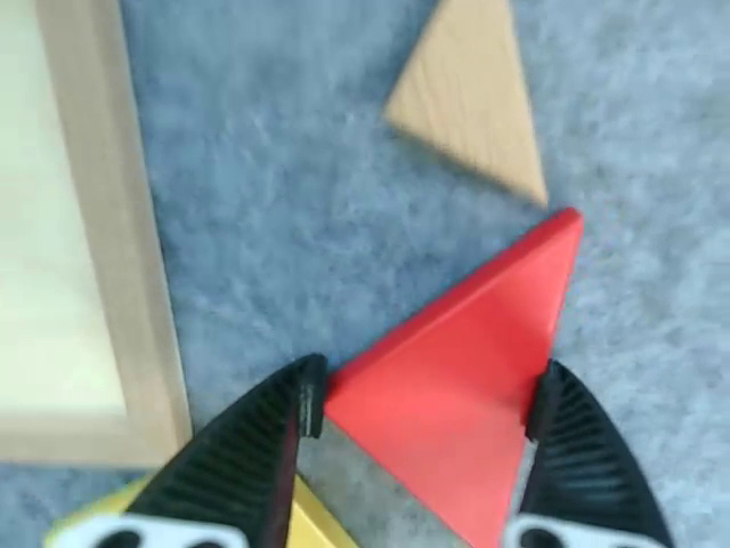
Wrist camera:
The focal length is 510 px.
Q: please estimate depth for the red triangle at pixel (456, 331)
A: Around 10.8 cm
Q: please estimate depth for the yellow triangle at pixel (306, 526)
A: Around 13.1 cm
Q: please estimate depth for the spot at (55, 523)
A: Around 14.5 cm
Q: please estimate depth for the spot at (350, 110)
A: Around 9.8 cm
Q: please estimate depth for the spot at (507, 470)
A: Around 12.4 cm
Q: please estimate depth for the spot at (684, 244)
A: Around 10.8 cm
